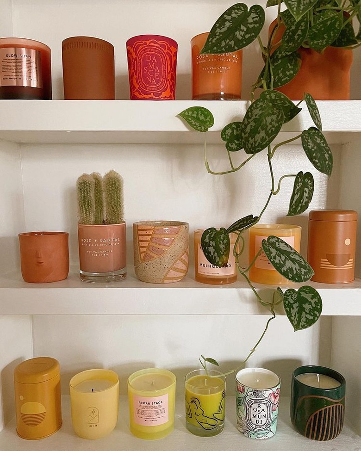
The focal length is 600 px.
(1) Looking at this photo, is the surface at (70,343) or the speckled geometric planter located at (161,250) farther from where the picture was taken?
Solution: the surface at (70,343)
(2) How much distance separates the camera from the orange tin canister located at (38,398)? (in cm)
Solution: around 98.7 centimeters
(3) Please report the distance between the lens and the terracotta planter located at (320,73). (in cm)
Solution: around 91.7 centimeters
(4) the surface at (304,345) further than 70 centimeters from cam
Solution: yes
